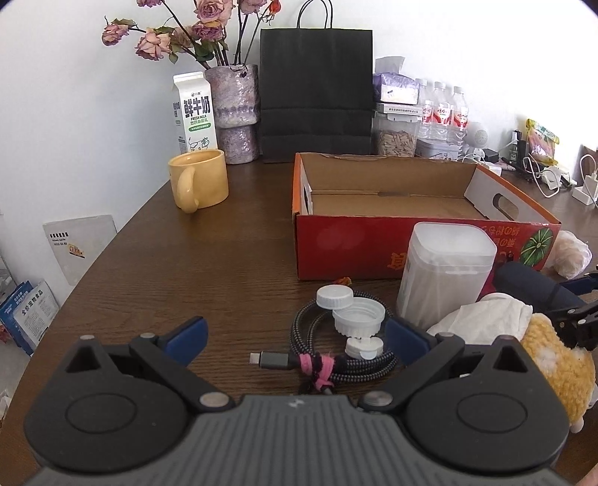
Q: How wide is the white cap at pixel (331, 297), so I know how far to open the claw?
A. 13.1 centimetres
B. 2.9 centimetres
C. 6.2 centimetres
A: B. 2.9 centimetres
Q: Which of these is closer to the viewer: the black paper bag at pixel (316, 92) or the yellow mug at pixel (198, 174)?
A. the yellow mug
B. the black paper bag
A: A. the yellow mug
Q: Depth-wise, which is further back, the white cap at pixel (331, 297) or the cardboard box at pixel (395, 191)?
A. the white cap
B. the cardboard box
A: B. the cardboard box
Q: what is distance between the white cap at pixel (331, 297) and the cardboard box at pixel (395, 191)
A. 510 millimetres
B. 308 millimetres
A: B. 308 millimetres
